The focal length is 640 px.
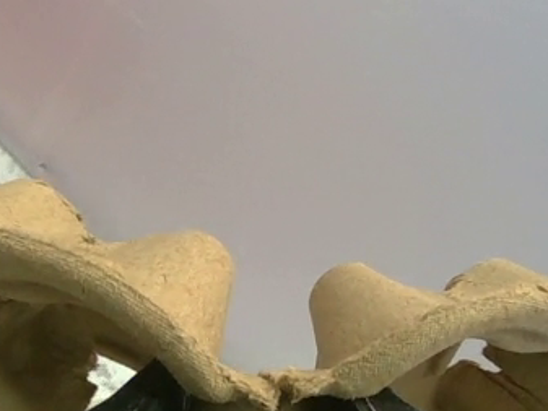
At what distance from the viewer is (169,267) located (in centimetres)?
13.0

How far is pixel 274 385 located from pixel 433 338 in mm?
30

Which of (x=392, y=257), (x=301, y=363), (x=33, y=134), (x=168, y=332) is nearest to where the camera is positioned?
(x=168, y=332)

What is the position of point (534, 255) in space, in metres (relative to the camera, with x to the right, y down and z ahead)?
(0.237, 0.046, 0.583)

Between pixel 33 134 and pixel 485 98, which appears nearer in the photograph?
pixel 485 98

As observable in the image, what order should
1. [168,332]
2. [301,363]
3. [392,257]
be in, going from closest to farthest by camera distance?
[168,332], [392,257], [301,363]

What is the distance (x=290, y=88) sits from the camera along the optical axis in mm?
637

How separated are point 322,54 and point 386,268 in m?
0.217

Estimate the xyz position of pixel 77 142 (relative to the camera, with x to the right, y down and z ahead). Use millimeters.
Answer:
(-233, -74, 763)

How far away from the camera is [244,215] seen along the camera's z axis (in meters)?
0.698

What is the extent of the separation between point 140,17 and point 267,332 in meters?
0.367

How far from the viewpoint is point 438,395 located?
6.10 inches

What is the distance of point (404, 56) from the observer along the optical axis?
0.585m

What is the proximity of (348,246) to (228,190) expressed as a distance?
14.4cm

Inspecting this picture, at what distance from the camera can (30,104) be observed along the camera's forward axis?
77.7 cm

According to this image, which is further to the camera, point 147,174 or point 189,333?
point 147,174

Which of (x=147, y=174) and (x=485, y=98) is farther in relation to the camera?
(x=147, y=174)

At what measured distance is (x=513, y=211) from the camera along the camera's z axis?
58.1 cm

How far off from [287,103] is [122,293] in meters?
0.548

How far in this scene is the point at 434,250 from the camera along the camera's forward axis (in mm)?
621

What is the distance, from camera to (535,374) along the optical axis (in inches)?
5.87

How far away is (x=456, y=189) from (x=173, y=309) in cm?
51.6

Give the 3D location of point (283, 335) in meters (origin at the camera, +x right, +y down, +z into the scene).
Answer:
(0.011, 0.149, 0.721)
